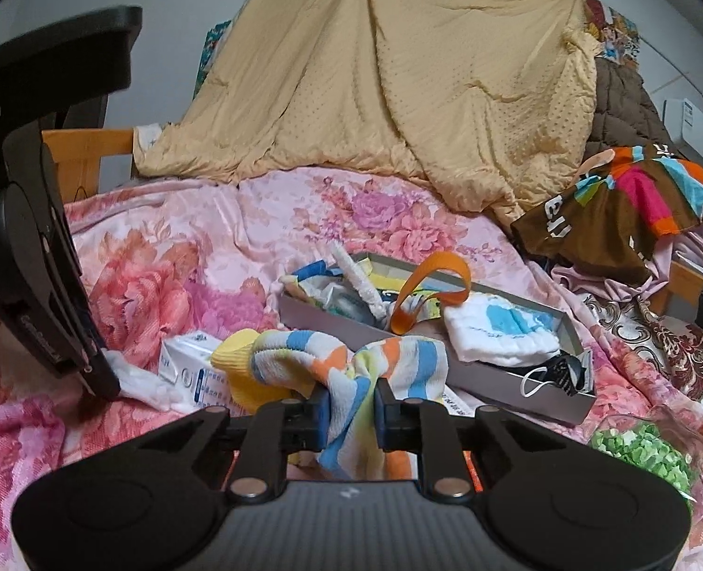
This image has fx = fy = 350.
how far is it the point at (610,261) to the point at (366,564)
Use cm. Roughly 65.7 centimetres
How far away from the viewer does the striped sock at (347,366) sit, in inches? Roughly 5.6 inches
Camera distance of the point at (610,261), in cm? Roughly 49.6 centimetres
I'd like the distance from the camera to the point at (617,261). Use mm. Roughly 483 millimetres
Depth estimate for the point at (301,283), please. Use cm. Roughly 38.8 centimetres
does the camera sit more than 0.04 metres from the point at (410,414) Yes
